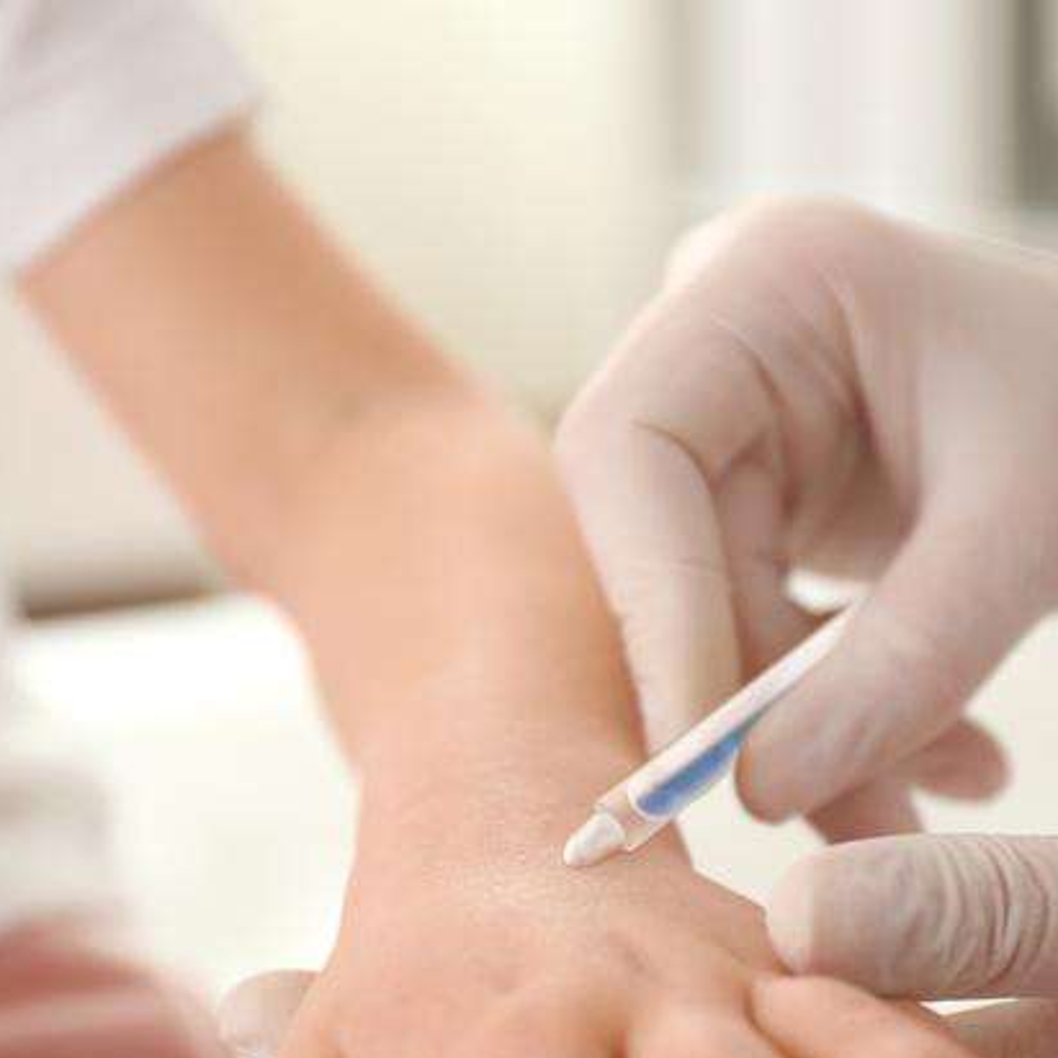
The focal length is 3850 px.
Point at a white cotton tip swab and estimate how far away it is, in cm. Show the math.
Pixel: (693, 758)
Edges: (572, 866), (848, 616)
Apparent size = √((848 - 572)² + (866 - 616)²) = 372 px
True size ≈ 6.0 cm
Depth = focal length · true size / apparent size = 3850 · 6.0 / 372 = 62.1 cm
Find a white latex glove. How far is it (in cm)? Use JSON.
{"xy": [946, 459], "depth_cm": 72.8}
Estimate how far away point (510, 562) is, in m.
0.727
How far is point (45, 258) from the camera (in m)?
0.797
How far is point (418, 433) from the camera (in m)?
0.770
